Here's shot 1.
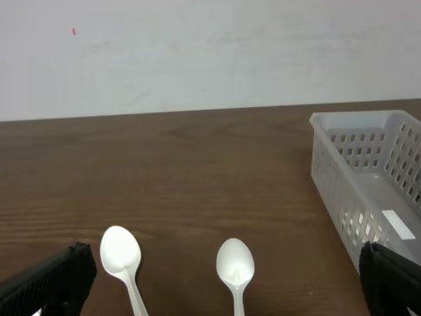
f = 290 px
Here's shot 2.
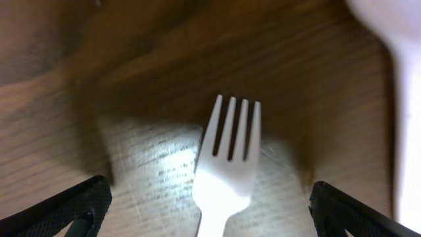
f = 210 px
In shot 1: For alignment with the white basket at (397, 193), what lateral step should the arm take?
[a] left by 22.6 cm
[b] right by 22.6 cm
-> [b]
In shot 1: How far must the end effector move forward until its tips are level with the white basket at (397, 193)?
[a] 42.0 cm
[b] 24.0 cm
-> [b]
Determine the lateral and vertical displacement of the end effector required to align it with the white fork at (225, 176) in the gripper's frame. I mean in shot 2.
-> right by 0.8 cm and up by 0.4 cm
